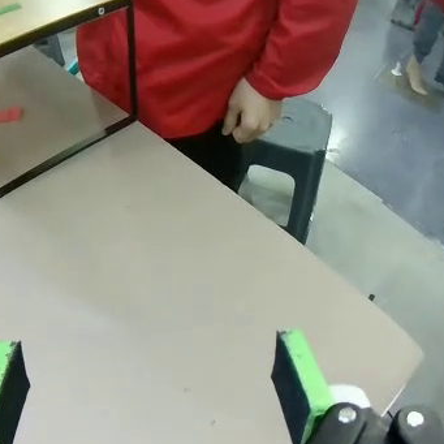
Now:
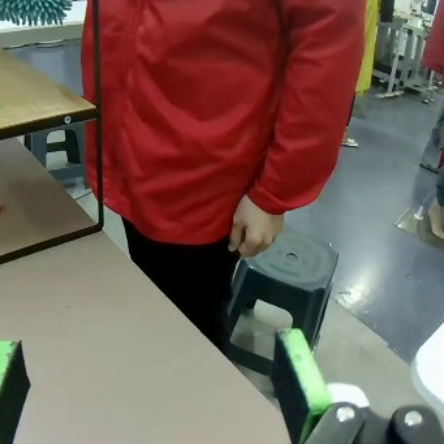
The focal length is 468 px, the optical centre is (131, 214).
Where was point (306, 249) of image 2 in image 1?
[300, 111]
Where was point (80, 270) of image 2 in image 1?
[129, 166]
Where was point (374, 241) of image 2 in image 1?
[355, 98]
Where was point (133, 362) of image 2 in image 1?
[211, 256]
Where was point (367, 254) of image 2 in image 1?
[351, 111]
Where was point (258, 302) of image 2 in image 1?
[253, 167]
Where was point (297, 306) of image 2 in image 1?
[298, 169]
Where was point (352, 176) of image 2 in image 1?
hidden
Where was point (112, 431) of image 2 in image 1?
[212, 330]
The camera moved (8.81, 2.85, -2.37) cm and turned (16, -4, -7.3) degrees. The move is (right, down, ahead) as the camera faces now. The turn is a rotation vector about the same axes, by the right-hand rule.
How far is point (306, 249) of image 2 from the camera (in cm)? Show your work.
In image 1: (300, 111)
Lens distortion: too large to triangulate
Estimated depth ≈ 132.0 cm
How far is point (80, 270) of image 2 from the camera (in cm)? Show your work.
In image 1: (129, 166)
Lens distortion: small
Corrected for the turn = (129, 166) rotated by (-16, 4, 7.3) degrees = (160, 300)
Shift in x = 160 - 80 = 80 px
Pixels from centre = 160 - 131 = 29 px
Depth = (focal length * move right - pixels from centre * move ahead) / shift = (468 * 8.81 - 29 * (-2.37)) / 80 = (4123.08 - (-68.73)) / 80 = 4191.81 / 80 = 52.4 cm
